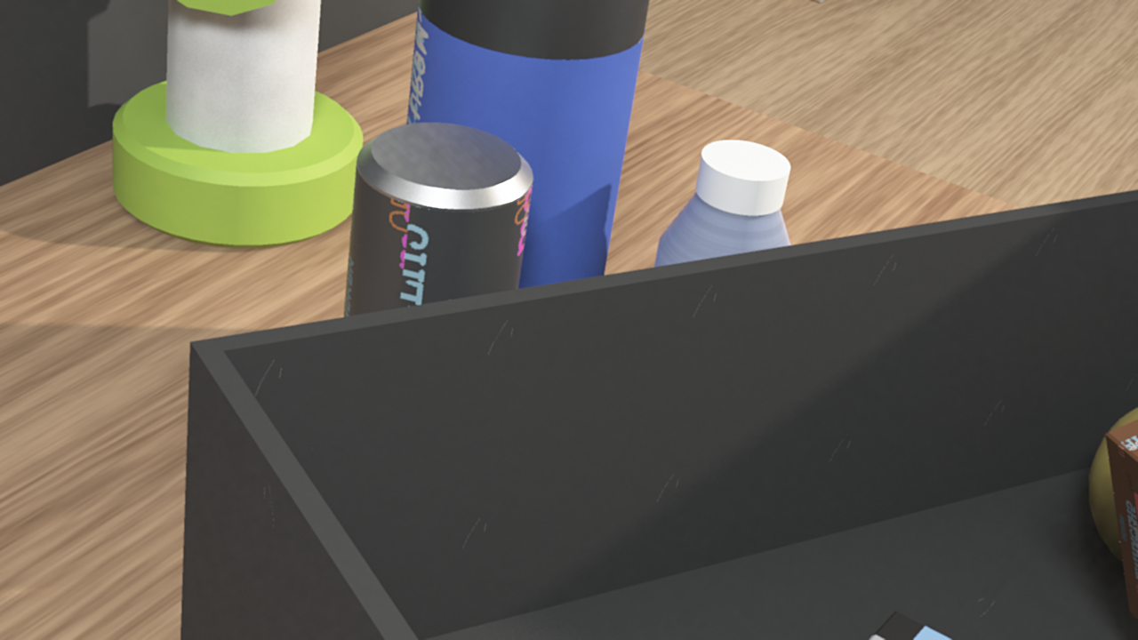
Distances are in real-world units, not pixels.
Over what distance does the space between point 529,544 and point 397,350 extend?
0.095 m

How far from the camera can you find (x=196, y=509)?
0.481m

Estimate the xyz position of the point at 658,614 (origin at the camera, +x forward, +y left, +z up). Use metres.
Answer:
(0.578, -0.028, -0.094)

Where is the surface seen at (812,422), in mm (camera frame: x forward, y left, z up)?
(592, -79, -33)

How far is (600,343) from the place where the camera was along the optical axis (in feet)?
1.725

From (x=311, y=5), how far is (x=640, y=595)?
0.952 feet

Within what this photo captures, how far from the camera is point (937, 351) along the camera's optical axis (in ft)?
1.985

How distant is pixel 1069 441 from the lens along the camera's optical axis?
0.671 metres

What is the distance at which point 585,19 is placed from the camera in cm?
57.1

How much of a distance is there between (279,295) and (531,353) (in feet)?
0.760

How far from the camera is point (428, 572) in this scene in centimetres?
53.9

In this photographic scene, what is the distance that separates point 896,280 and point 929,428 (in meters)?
0.072

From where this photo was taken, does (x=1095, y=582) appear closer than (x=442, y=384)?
No

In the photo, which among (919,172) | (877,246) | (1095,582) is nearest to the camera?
(877,246)

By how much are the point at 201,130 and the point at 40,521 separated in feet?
0.704

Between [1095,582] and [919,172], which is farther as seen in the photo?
[919,172]

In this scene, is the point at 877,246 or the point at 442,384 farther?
the point at 877,246

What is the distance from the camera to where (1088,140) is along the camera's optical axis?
314.2 cm

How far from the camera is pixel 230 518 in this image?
1.494 ft

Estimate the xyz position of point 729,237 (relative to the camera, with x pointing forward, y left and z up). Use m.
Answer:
(0.605, -0.053, 0.027)

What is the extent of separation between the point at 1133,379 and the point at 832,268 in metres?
0.173

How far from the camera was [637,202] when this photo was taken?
2.734ft

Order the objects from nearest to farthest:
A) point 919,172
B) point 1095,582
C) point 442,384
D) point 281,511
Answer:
point 281,511, point 442,384, point 1095,582, point 919,172
